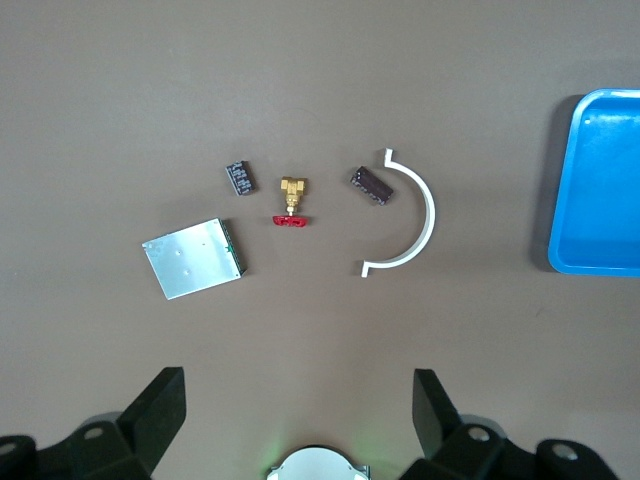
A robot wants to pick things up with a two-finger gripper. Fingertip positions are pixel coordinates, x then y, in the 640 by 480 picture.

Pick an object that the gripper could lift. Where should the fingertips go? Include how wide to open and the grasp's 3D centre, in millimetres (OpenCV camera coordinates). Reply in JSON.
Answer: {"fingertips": [[362, 197], [381, 171]], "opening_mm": 49, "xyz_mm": [74, -90, 588]}

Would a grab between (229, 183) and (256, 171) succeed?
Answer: Yes

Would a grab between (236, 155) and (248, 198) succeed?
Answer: Yes

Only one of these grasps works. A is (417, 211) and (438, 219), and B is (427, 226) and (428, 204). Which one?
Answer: A

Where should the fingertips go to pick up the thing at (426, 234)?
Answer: [[417, 220], [437, 223]]

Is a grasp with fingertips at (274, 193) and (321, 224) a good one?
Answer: Yes

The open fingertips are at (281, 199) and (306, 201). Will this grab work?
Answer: Yes

